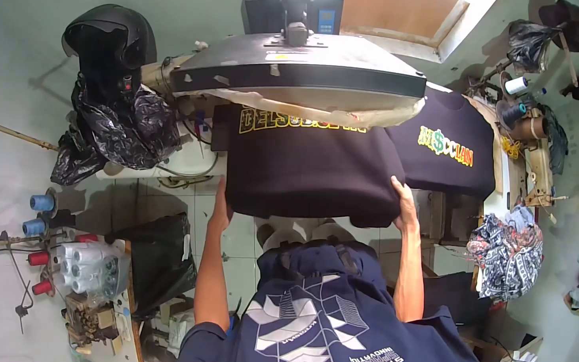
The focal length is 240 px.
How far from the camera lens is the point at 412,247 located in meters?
0.505

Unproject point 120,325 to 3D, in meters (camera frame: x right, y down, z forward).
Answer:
(-0.724, 0.626, 0.719)

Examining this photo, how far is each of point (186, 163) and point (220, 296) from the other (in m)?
0.508

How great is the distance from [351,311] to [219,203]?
1.350 ft

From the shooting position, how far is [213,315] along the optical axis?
389mm

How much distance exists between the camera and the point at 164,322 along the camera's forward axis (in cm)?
138.2

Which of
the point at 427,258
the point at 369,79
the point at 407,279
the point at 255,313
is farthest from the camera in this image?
the point at 427,258

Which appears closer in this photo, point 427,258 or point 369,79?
point 369,79

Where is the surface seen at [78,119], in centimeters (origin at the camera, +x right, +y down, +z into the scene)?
(-60.4, -18.5, 48.6)

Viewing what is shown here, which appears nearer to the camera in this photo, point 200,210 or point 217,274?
point 217,274

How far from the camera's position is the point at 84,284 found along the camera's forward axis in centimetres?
54.1

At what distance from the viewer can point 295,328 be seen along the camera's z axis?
30.4 centimetres

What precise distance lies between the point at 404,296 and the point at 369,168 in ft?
1.024

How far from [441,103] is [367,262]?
0.676 m

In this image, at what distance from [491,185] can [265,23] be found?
3.409 feet

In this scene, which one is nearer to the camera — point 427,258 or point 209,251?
point 209,251

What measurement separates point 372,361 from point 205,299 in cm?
33.7

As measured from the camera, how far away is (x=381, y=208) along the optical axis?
1.865ft

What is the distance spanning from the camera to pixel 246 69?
30.1cm

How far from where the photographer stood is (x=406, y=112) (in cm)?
32.4

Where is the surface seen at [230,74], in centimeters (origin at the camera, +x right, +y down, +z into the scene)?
(-7.8, -14.5, 30.2)

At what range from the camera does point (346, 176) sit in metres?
0.588

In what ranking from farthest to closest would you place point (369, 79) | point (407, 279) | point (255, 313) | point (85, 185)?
point (85, 185), point (407, 279), point (255, 313), point (369, 79)
